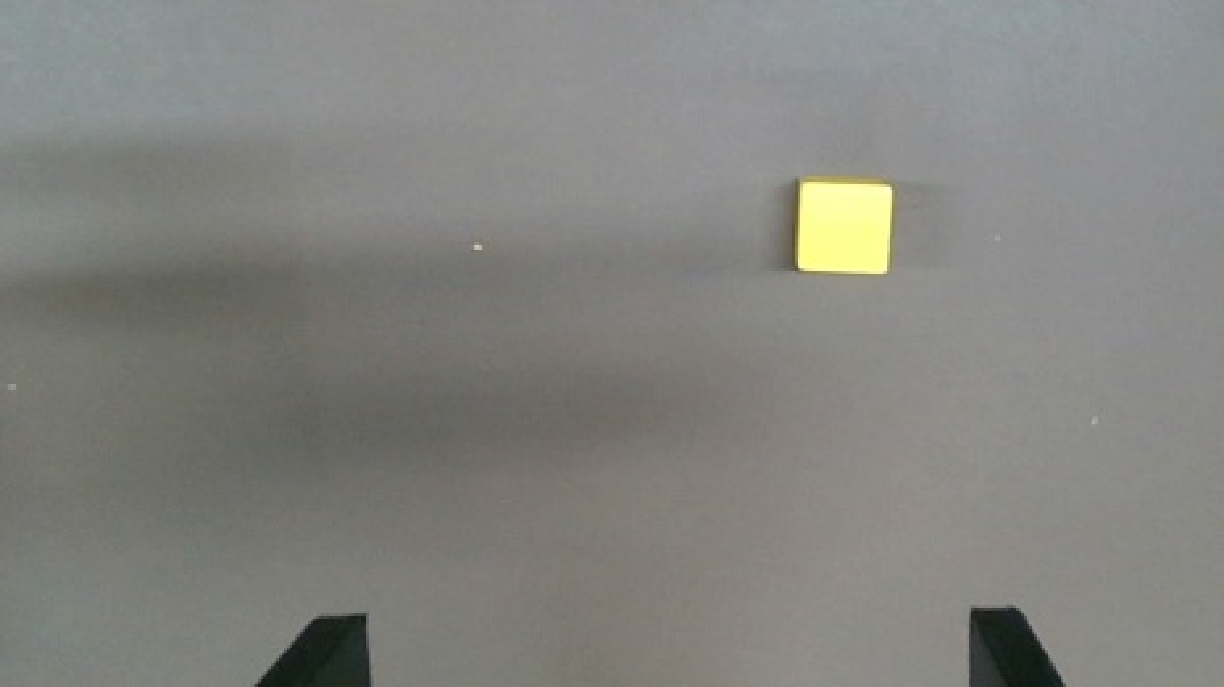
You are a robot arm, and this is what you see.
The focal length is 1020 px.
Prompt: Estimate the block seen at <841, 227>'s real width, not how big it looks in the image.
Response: 5.5 cm

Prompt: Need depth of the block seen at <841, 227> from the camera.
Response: 56.0 cm

